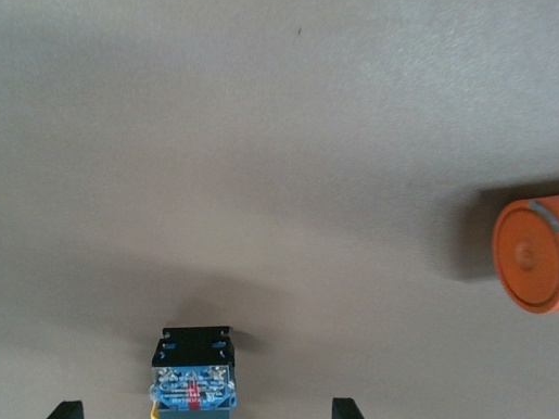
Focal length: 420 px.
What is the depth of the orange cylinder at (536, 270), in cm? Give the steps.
True size: about 4.4 cm
Edge pixels: (536, 199), (536, 312)
Size in the image = 312 - 199 = 113 px
Depth = focal length * true size / size in the image = 420 * 4.4 / 113 = 16.4 cm
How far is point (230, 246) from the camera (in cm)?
18.3
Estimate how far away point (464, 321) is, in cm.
20.1
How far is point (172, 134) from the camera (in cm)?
16.2
